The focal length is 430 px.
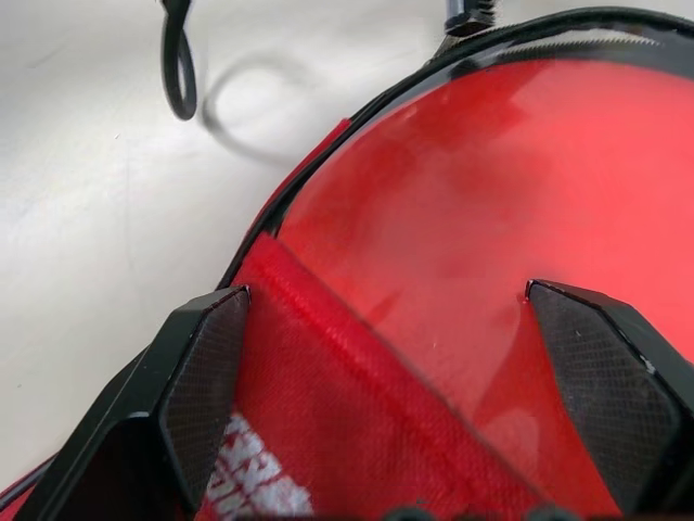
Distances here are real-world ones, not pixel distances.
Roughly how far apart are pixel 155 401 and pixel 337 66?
0.139m

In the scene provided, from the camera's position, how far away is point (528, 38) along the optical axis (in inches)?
5.04

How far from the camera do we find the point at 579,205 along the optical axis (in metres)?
0.111

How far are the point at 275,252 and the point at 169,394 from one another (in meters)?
0.052

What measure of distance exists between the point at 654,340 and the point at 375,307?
0.055 m

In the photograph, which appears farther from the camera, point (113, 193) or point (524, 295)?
point (113, 193)

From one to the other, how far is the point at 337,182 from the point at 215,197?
0.045 meters

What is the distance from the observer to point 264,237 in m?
0.113

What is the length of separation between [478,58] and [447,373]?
93mm

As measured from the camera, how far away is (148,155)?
0.147 m

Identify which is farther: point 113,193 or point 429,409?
point 113,193

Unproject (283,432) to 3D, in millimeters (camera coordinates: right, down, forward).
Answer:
(-13, 37, 92)

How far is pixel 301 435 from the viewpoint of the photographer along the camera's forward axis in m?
0.092

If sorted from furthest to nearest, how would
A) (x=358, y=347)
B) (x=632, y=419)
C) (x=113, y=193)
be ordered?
(x=113, y=193), (x=358, y=347), (x=632, y=419)

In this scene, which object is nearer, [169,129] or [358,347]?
[358,347]

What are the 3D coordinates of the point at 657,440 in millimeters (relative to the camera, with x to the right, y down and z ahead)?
(47, 27, 63)

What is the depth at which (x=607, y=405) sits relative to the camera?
0.243ft

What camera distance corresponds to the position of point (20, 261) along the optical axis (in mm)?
131

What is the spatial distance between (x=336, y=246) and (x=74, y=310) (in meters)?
0.080

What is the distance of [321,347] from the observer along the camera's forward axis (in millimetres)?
99

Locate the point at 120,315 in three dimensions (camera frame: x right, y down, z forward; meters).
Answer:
(-0.063, 0.016, 0.122)

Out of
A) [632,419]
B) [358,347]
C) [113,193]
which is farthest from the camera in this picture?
[113,193]

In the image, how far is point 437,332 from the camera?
0.101m
